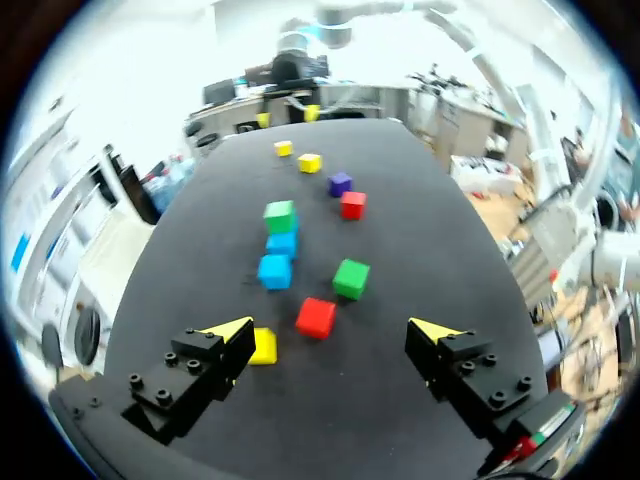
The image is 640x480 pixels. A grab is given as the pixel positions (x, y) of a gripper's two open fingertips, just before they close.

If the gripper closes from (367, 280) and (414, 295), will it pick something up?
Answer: No

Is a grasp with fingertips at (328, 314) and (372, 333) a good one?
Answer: No

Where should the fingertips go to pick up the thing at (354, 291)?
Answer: [[331, 277], [372, 291]]

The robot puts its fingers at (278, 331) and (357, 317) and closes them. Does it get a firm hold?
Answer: Yes

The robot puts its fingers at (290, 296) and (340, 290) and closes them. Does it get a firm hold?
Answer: No

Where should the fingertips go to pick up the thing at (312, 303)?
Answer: [[294, 316], [342, 328]]

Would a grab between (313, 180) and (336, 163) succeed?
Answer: No

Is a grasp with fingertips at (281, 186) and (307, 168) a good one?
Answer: No

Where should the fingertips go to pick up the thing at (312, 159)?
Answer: [[296, 168], [324, 164]]

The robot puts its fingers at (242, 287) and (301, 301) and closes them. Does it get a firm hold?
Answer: No

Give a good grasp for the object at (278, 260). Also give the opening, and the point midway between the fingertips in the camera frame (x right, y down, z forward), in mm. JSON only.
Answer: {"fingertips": [[252, 278], [304, 279]], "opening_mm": 71, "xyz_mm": [-65, 43, 256]}

